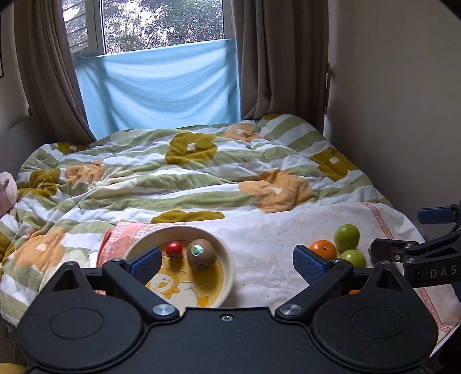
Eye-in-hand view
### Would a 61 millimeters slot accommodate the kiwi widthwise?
yep

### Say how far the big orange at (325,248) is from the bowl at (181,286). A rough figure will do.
The big orange at (325,248) and the bowl at (181,286) sit about 256 millimeters from each other.

